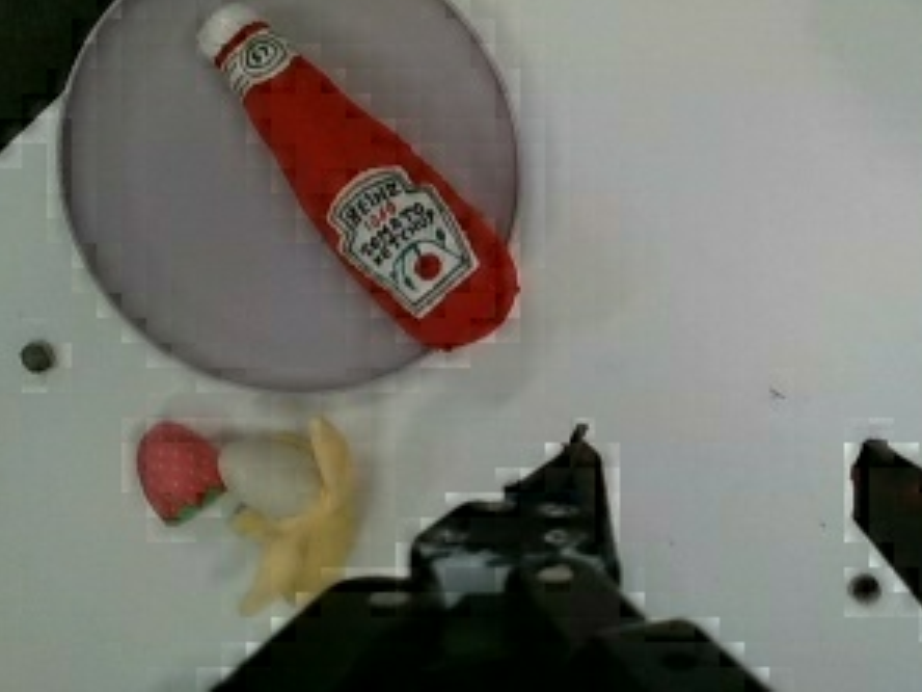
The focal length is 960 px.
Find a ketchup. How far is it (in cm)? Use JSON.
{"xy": [353, 204], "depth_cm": 48.0}
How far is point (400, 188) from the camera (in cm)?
48.0
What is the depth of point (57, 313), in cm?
55.0
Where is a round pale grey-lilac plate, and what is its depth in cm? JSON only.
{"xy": [166, 238], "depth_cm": 53.5}
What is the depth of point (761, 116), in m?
0.556
